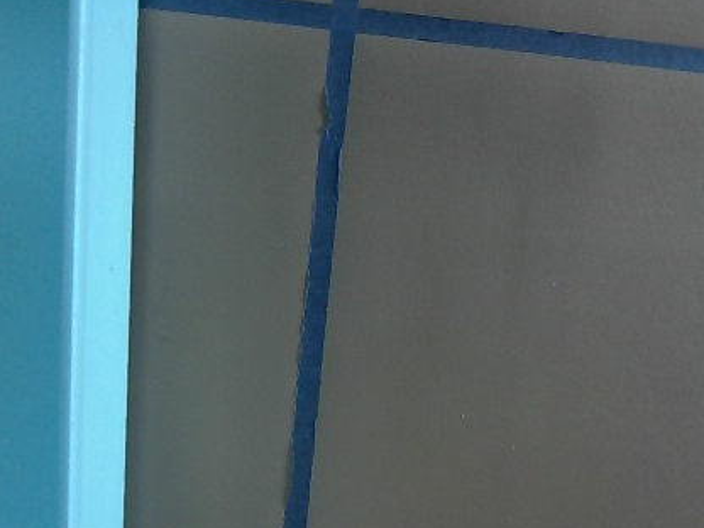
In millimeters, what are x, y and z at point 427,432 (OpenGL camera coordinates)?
(33, -74, -340)

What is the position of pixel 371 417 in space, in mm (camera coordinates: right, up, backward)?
(9, -67, -339)

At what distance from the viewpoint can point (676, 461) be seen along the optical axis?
345mm

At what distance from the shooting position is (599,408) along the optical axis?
1.127 ft

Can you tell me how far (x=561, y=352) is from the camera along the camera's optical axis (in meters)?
0.34

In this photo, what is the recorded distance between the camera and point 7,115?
0.33 m

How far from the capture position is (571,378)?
13.48 inches

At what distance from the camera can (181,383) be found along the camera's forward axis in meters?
0.34

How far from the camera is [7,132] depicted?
326 millimetres

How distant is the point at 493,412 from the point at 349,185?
0.12m

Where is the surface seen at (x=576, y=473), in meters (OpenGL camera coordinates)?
(0.101, -0.094, -0.344)

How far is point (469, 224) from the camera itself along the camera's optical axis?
0.34 metres

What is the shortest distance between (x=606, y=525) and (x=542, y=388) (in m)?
0.07

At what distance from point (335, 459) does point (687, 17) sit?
24.4 centimetres

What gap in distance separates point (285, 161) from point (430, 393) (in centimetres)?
11.8

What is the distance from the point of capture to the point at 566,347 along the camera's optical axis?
13.46 inches

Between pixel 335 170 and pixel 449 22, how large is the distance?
0.08 metres

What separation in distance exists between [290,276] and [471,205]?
0.275ft
